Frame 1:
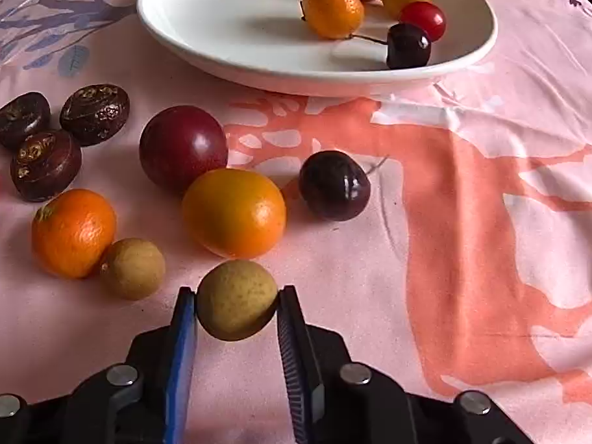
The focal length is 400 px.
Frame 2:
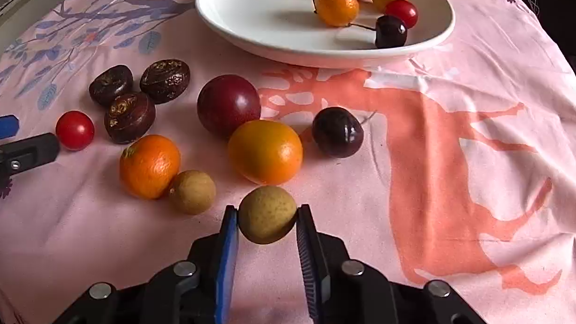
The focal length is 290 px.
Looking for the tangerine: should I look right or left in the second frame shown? Left.
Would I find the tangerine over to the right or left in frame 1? Left.
